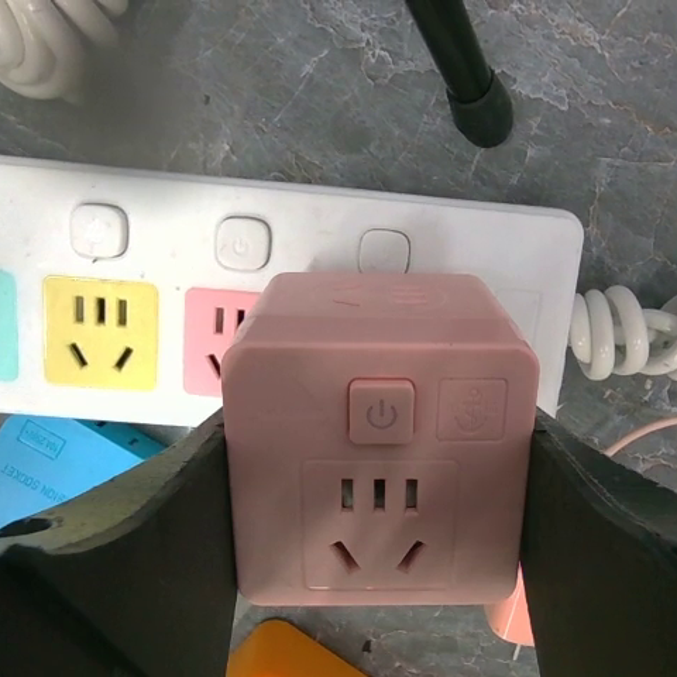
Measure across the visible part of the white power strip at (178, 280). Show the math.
Actual size: about 7.6 cm
Opposite edges: (165, 423), (188, 177)
Size in pixels = sqrt((188 - 165)^2 + (423 - 177)^2) = 247 px
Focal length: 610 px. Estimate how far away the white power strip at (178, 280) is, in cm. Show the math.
Depth = focal length * actual size / size in pixels = 610 * 7.6 / 247 = 18.8 cm
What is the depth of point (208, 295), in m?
0.182
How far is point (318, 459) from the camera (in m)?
0.114
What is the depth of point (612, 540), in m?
0.079
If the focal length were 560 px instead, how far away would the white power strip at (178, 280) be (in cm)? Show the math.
Depth = focal length * actual size / size in pixels = 560 * 7.6 / 247 = 17.2 cm
